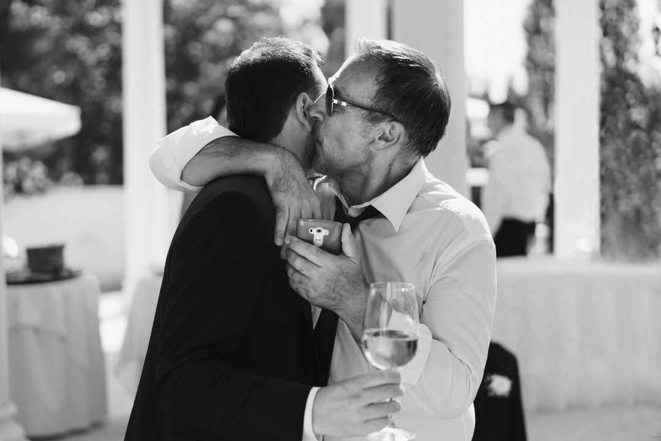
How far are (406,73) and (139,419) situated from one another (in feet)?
4.19

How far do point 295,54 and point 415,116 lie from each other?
1.38 ft

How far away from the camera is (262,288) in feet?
5.22

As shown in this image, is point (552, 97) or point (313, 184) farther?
point (552, 97)

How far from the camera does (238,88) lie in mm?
1837

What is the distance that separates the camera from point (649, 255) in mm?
5445

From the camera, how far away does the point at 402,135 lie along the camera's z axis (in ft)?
6.59

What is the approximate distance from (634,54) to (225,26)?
20076mm

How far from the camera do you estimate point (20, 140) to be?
43.1 ft

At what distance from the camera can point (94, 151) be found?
22781mm

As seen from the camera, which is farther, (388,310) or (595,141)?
(595,141)

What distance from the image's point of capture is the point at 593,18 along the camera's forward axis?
22.0 ft

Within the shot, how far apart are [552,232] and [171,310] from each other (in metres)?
12.3

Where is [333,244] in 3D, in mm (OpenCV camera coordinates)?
(9, 63, 1675)

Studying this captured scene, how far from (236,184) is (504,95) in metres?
18.0

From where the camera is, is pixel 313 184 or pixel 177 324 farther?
pixel 313 184

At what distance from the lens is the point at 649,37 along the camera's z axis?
17.5 feet

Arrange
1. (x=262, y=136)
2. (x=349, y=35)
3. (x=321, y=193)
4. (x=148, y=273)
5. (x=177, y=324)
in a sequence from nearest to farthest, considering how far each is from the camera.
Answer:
(x=177, y=324) < (x=262, y=136) < (x=321, y=193) < (x=148, y=273) < (x=349, y=35)

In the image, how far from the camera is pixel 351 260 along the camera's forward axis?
1.70 metres

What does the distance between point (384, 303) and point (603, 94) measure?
4837 millimetres

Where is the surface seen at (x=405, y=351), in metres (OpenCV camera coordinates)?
(0.17, 0.30, 1.46)

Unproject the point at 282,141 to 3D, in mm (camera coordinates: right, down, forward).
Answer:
(-150, -245, 1969)

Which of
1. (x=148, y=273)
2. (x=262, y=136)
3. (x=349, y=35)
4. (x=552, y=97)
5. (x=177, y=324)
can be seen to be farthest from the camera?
(x=552, y=97)
